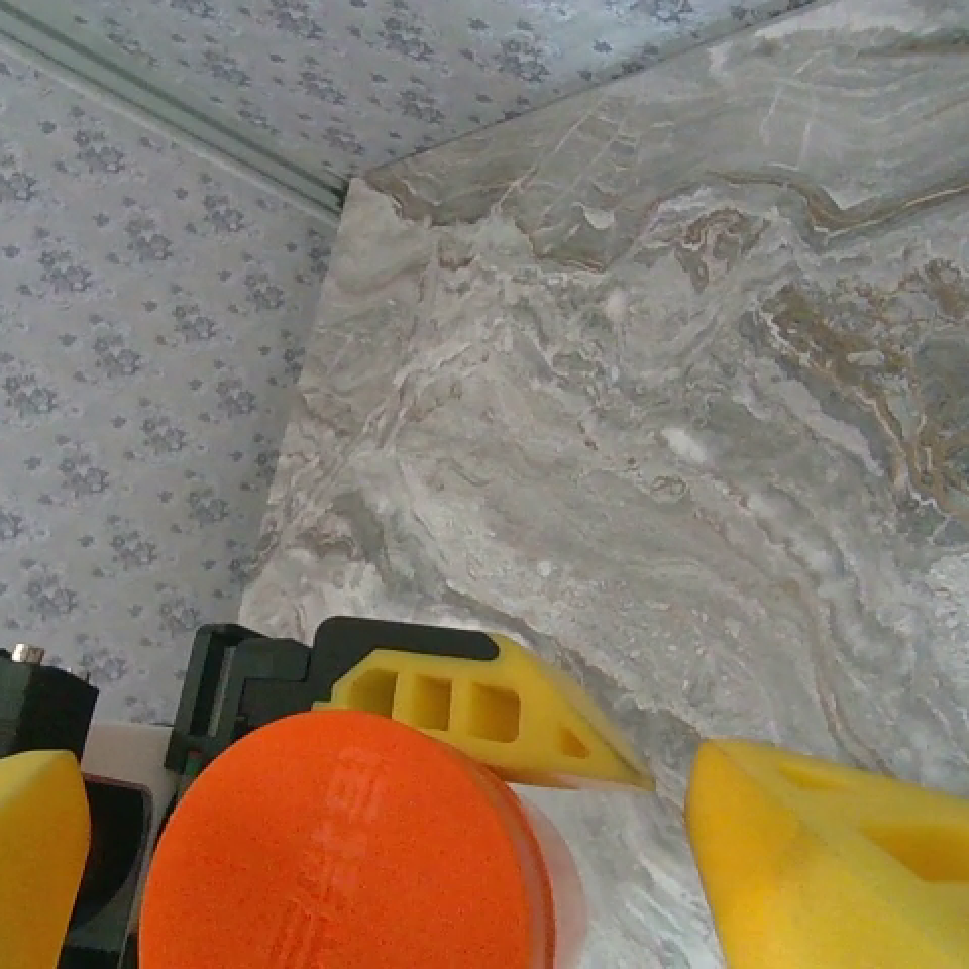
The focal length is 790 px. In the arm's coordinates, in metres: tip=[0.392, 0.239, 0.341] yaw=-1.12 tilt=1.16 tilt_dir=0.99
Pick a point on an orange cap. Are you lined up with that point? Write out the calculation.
Orange cap: pixel (342, 842)
Going straight down, the gripper lands at: (387, 783)
Error right in the picture ≈ -0.001 m
Error up in the picture ≈ -0.006 m
Picture right, in the arm's axes = (cos(yaw), sin(yaw)) = (cos(-1.12), sin(-1.12)) = (0.436, -0.900)
Picture up, in the arm's axes = (-sin(yaw), cos(yaw)) = (0.900, 0.436)
Move = error right · picture right + error up · picture up = -0.001 · (0.436, -0.900) + (-0.006) · (0.900, 0.436) = (-0.006, -0.002) m
Target = tip + move = (0.392, 0.239) + (-0.006, -0.002) = (0.386, 0.237) m
Distance to move = √((-0.006)² + (-0.002)²) = 0.006 m
Lined up (within 0.02 m)? 0.006 < 0.02, so yes
